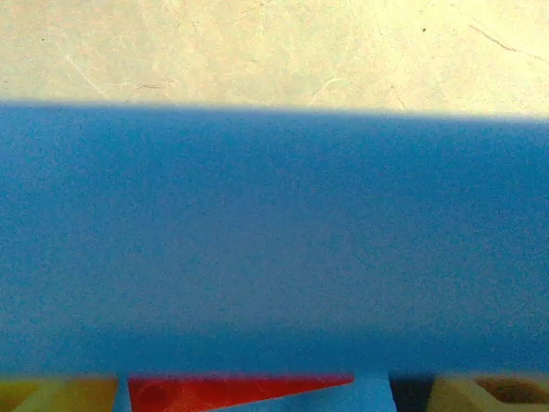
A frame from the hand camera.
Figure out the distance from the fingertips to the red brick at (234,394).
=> About 0.5 inches
